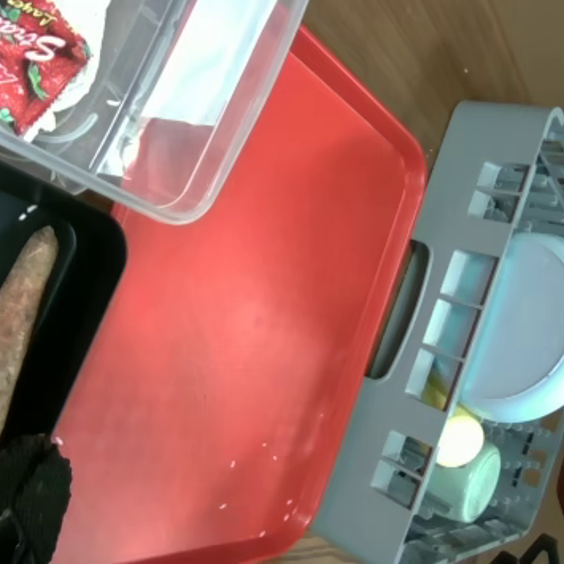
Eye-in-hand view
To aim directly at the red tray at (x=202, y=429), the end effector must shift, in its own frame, down.
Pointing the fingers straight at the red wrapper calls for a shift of 0.130 m to the left and 0.065 m up.
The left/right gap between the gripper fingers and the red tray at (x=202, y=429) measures 0.083 m to the left.
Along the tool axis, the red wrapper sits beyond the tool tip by 0.168 m.
